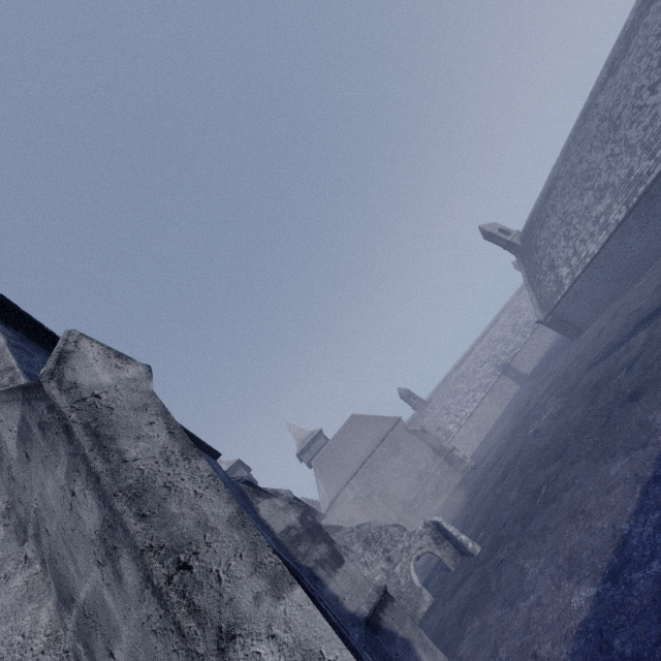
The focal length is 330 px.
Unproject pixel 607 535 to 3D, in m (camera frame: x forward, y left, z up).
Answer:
(6.29, -5.28, -3.90)

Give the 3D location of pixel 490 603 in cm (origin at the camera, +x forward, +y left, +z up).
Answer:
(876, -423, -724)

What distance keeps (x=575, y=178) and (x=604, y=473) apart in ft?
81.1

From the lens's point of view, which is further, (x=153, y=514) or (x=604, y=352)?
(x=604, y=352)

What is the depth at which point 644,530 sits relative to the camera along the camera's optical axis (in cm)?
551

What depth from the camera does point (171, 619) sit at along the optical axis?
4.42 ft

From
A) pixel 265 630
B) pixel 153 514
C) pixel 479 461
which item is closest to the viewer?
pixel 265 630

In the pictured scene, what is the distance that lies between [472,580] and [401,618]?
5310mm

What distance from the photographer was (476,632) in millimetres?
8328

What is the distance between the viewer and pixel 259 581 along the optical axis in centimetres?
154

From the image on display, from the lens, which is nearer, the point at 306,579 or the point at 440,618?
the point at 306,579

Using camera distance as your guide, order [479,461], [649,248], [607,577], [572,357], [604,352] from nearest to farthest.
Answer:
1. [607,577]
2. [604,352]
3. [649,248]
4. [572,357]
5. [479,461]

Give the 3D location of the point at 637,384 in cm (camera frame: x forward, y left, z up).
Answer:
(989, -920, -162)

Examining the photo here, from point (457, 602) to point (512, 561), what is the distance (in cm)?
319

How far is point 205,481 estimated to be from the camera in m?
1.85

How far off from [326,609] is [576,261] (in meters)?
28.3

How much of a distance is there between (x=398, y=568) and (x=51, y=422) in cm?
1620

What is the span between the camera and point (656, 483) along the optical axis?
19.9ft

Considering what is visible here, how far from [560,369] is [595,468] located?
19.1m

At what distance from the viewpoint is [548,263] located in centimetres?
2802

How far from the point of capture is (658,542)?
5.07m

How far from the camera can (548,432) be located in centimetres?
1531
